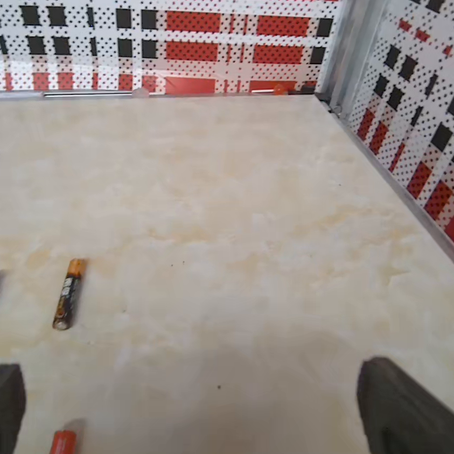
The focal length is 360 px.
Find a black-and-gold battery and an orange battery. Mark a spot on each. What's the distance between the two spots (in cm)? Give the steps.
Black-and-gold battery: pixel (73, 279), depth ≈ 23.5 cm
Orange battery: pixel (62, 448), depth ≈ 16.5 cm
Gap across the image ≈ 5.7 cm
Depth gap = 23.5 - 16.5 = 7.0 cm
Straight-line distance = √(gap across the image² + depth gap²) = √(5.7² + 7.0²) = 9.0 cm
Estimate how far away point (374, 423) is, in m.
0.089
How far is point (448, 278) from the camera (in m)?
0.264
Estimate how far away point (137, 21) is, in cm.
46.0
